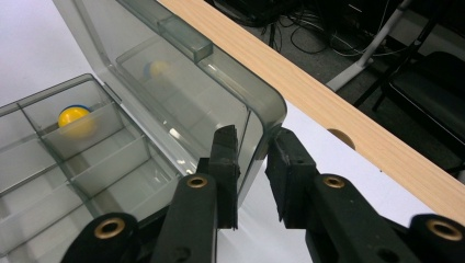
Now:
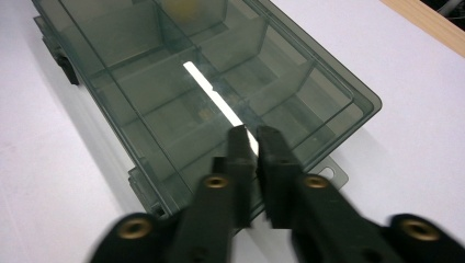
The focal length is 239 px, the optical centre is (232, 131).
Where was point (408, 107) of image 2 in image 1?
hidden
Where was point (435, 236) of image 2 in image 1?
on the gripper
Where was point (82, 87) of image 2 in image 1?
out of view
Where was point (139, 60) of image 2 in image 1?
[36, 179]
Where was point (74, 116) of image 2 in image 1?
out of view
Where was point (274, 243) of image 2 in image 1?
out of view
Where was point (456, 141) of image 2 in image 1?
hidden
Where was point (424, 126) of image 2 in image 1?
hidden
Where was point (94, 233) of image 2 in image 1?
out of view
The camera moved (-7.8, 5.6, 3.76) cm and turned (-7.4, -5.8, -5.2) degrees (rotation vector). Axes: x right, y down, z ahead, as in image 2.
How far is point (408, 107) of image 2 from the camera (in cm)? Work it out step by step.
Match in image 1: hidden, so can't triangulate
Depth: about 20.2 cm
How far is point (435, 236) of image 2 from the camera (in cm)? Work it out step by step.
Match in image 1: it moves with the camera, so can't triangulate
Depth: about 5.3 cm
